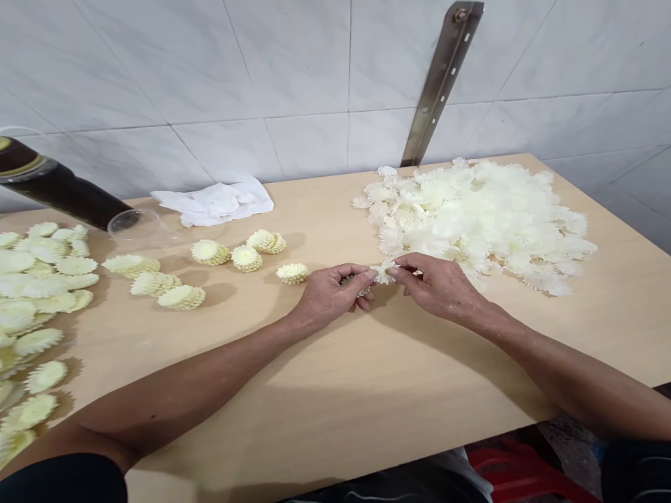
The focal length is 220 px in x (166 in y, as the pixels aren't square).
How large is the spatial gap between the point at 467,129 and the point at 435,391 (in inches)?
25.27

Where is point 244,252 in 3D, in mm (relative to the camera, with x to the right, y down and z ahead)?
(-140, 2, 350)

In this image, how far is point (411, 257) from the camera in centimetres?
28.3

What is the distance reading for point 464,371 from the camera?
0.897 feet

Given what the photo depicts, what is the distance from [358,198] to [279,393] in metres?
0.439

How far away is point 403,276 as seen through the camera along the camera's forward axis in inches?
11.18

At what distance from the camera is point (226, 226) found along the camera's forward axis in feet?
1.414

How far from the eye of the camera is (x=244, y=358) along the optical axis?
249mm

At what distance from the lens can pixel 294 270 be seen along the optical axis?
33.9cm

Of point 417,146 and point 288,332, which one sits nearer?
point 288,332

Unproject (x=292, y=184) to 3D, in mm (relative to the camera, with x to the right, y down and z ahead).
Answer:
(-94, -197, 493)

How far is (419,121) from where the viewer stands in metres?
0.436

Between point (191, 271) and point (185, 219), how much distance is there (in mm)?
139

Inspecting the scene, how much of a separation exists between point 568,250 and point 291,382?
1.745 ft

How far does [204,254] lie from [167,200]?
0.601 ft

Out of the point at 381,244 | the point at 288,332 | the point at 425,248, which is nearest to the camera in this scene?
the point at 288,332

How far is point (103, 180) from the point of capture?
0.442 meters

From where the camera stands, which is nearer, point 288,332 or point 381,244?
point 288,332

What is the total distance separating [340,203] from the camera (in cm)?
45.5

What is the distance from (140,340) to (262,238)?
24.9 centimetres

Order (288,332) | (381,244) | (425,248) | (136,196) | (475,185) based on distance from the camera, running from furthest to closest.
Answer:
(136,196), (475,185), (381,244), (425,248), (288,332)

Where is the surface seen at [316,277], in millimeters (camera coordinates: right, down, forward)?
(-23, 45, 286)

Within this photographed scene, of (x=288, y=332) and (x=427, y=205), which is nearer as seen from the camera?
(x=288, y=332)
